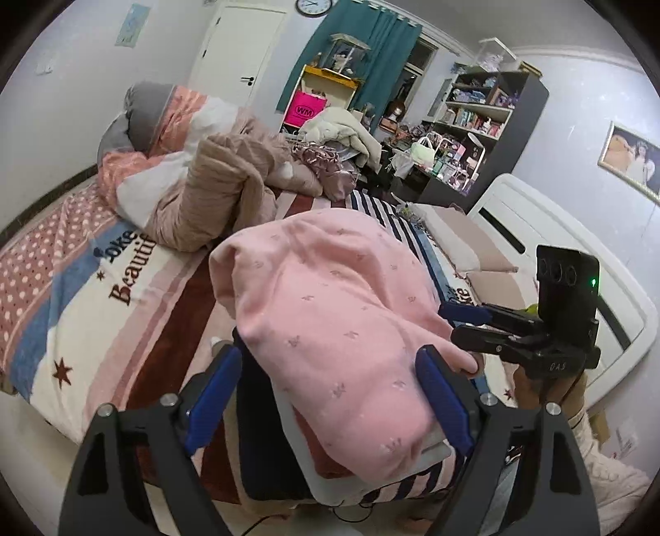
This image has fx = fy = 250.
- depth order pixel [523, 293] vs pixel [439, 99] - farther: pixel [439, 99]
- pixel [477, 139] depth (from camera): 1.55 m
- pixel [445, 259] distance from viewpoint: 1.16 m
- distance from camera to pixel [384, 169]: 2.12 m
